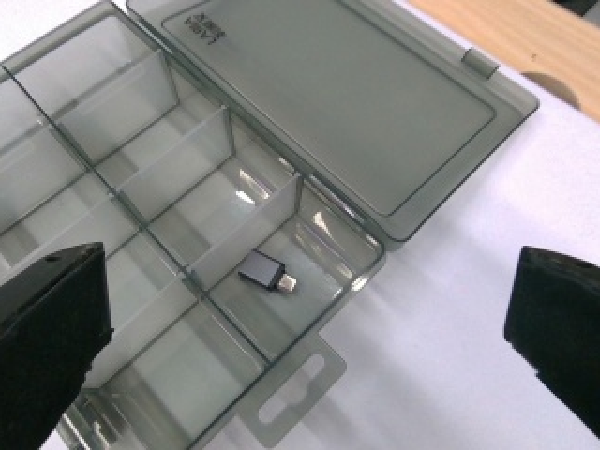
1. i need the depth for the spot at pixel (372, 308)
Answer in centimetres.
about 19.7 cm
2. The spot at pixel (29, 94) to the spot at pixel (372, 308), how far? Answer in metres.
about 0.192 m
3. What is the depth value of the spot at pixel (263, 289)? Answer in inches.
about 7.7 in
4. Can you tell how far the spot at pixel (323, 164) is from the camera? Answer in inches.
about 8.6 in
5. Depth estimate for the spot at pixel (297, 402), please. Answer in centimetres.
about 14.8 cm
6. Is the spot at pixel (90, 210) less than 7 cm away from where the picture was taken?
no
